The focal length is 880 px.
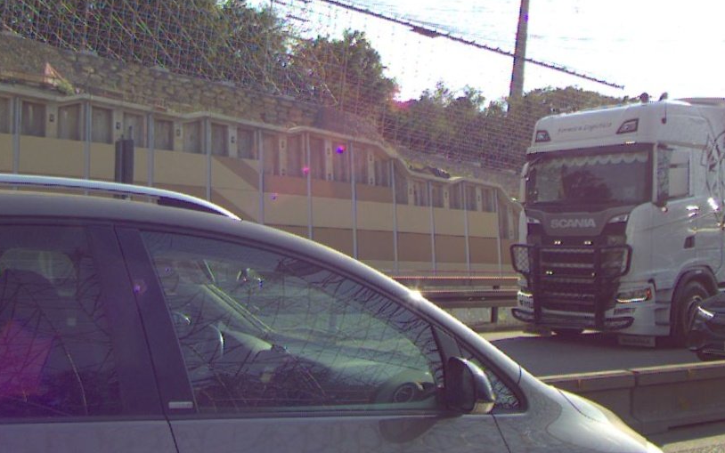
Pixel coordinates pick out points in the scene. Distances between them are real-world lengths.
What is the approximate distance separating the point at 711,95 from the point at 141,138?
4930cm

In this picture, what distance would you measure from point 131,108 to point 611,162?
160 feet

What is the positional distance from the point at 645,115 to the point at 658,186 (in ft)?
4.08

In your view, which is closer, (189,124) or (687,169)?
(687,169)

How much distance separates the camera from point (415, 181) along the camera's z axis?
81.8m

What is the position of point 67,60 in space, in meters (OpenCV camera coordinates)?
(-26.34, -14.33, 75.12)

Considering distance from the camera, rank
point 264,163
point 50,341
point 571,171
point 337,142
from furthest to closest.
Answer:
point 337,142, point 264,163, point 571,171, point 50,341

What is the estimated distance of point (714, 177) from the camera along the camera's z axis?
616 inches

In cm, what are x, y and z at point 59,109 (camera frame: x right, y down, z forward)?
(-2045, -764, 5660)

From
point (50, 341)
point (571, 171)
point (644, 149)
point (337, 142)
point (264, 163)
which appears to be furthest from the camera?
point (337, 142)

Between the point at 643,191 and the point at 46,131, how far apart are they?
47.8m

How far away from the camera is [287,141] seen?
70.8 meters

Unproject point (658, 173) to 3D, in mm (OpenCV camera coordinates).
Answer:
(4447, -793, 14681)

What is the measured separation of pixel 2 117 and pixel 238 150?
731 inches

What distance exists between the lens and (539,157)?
1575cm

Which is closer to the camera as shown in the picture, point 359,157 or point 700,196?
point 700,196

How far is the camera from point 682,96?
15.4m

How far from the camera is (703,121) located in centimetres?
1559

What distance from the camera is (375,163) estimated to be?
78.2 m

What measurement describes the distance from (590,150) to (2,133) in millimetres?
46281

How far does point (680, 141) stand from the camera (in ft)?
49.5

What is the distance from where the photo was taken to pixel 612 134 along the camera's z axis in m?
14.7

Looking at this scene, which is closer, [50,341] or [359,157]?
[50,341]
